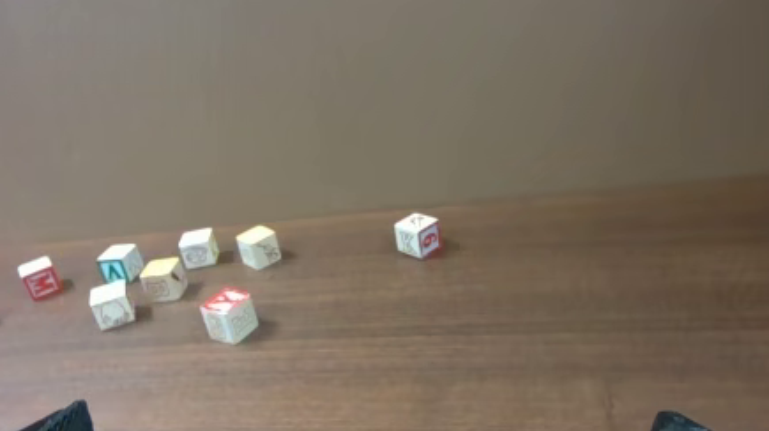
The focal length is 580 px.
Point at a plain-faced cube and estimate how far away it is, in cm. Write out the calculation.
Pixel: (416, 230)
Edges: (414, 214), (421, 256)
Size in the image = √((421 - 414)² + (256 - 214)²) = 43 px
Physical size ≈ 3.9 cm
Distance = focal length · physical size / size in the image = 580 · 3.9 / 43 = 52.6 cm
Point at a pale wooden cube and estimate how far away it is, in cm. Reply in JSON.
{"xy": [258, 246], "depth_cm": 55.4}
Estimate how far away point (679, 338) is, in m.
0.377
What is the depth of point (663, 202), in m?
0.550
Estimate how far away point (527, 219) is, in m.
0.567
